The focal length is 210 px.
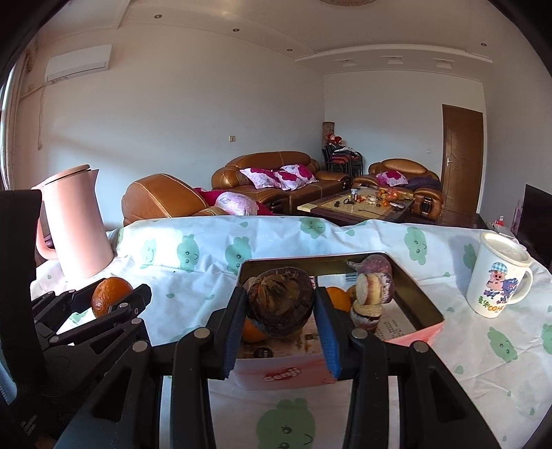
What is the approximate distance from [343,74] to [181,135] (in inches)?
147.63

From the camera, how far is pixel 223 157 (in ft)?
8.71

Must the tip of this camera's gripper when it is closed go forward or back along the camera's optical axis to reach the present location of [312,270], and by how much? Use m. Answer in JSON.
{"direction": "forward", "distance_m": 0.152}

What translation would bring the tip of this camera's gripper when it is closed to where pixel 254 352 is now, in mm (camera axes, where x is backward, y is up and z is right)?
(-56, -75, -25)

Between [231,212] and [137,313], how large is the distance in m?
1.25

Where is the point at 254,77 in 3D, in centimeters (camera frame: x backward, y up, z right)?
(-259.2, 248.4, -36.8)

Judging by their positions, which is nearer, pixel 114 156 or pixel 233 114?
pixel 114 156

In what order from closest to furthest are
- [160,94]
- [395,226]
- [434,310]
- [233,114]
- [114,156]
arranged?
1. [434,310]
2. [395,226]
3. [114,156]
4. [160,94]
5. [233,114]

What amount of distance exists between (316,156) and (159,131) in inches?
125.12

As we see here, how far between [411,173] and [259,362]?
396.9cm

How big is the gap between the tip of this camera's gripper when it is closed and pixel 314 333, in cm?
10.7

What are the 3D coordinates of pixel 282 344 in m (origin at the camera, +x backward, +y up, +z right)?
(-0.196, -0.107, 0.004)

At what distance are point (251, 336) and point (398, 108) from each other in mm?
4600

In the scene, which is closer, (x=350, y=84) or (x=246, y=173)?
(x=246, y=173)

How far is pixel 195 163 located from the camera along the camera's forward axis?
2.38 m

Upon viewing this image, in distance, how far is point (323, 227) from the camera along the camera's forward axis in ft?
1.09

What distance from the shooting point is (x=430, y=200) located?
8.326 feet

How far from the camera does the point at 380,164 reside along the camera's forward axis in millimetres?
3463

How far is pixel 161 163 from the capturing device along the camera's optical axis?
2.04 meters

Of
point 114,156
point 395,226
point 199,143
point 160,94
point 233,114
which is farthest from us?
point 233,114

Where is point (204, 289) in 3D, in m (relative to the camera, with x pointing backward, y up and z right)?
(-0.280, -0.073, -0.104)

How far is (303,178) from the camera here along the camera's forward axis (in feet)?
9.62

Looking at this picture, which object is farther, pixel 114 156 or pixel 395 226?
pixel 114 156

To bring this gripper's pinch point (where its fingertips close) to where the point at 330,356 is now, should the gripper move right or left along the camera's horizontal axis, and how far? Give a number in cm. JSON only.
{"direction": "right", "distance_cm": 1.9}

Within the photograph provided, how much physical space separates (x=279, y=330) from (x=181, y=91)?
9.206ft

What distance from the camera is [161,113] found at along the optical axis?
183.3 cm

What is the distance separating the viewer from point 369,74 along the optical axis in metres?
3.14
